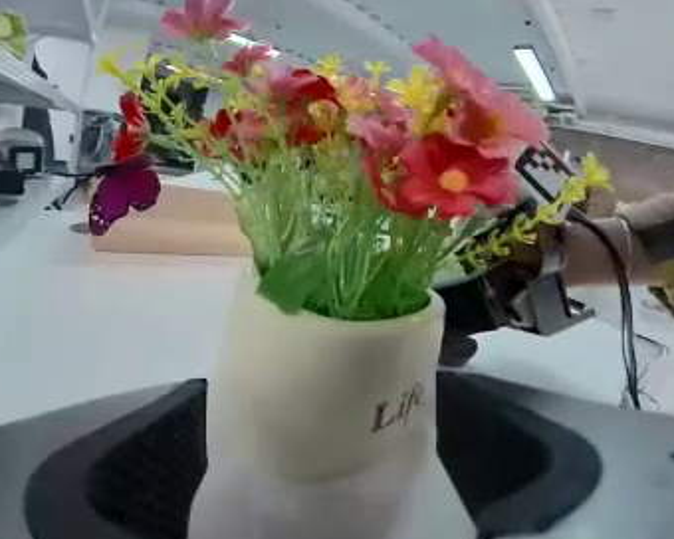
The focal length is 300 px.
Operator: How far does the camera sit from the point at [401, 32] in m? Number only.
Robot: 3.018
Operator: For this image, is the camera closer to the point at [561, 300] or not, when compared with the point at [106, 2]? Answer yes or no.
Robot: Yes.
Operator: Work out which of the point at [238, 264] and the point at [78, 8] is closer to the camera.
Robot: point at [238, 264]
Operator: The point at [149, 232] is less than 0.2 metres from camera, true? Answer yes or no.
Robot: No.
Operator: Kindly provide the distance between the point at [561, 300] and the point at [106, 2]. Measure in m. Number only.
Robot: 2.437
